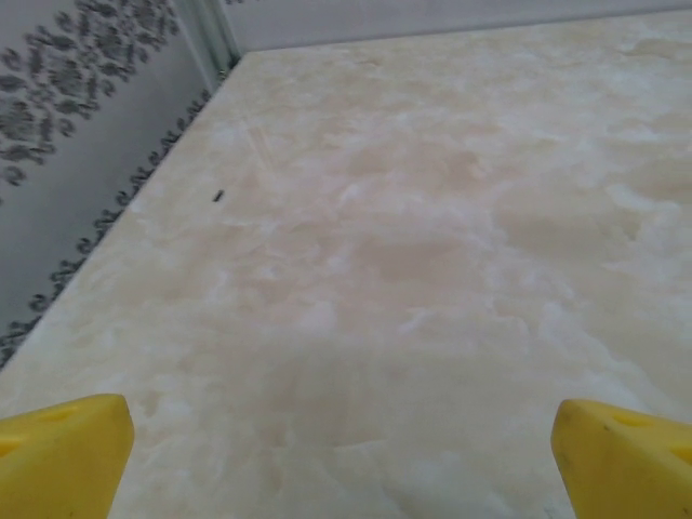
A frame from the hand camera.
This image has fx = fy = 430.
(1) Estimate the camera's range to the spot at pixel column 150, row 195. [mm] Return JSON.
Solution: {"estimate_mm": 325}
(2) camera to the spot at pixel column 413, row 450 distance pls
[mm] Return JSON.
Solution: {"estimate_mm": 171}
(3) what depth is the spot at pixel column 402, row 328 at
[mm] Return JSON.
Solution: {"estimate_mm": 207}
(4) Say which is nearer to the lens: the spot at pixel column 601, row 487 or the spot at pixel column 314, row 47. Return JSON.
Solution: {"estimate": "spot at pixel column 601, row 487"}
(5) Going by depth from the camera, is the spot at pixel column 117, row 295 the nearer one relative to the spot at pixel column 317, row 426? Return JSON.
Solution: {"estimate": false}
